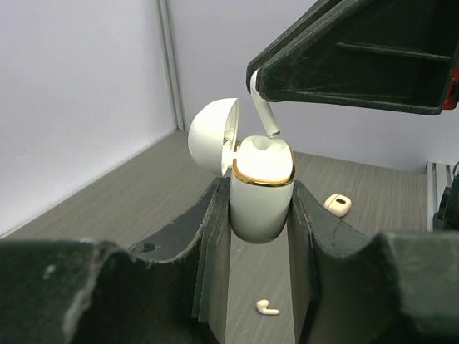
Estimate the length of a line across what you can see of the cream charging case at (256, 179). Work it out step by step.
Actual size ≈ 5.8 cm
Endpoints: (213, 102), (283, 227)
Size in pixels = √((283 − 213)² + (227 − 102)²) = 143 px
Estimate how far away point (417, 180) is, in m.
0.727
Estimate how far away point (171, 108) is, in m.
1.012
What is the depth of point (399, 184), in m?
0.711
